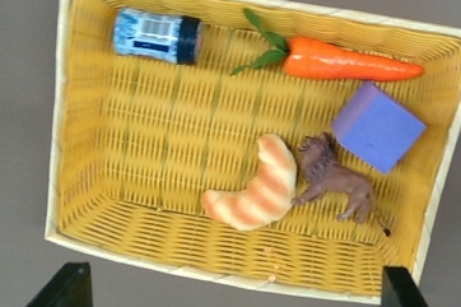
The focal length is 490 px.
Someone wants to drag the yellow basket at (150, 133) to the carrot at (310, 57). Do they drag it right or left in the picture? right
Can you tell me if the yellow basket at (150, 133) is narrow enough for a gripper that opens to 70 cm? Reply YES or NO. YES
Relative to where the yellow basket at (150, 133) is in the frame, is the carrot up or down? up
